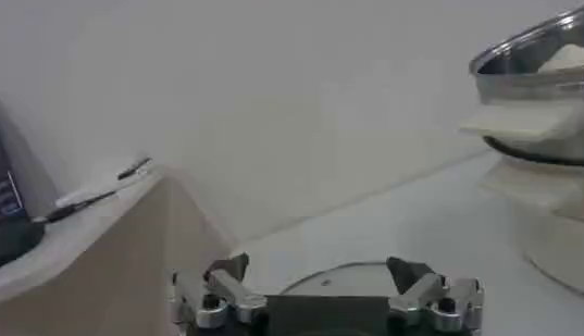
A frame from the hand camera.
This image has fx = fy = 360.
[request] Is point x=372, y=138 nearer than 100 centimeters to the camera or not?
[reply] Yes
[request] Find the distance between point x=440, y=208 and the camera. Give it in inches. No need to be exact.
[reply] 22 inches
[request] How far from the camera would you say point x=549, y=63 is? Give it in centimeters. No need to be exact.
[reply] 38 centimeters
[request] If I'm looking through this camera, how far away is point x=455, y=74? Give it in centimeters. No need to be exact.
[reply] 62 centimeters
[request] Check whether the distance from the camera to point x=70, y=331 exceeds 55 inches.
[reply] No
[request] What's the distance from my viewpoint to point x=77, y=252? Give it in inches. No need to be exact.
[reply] 16 inches
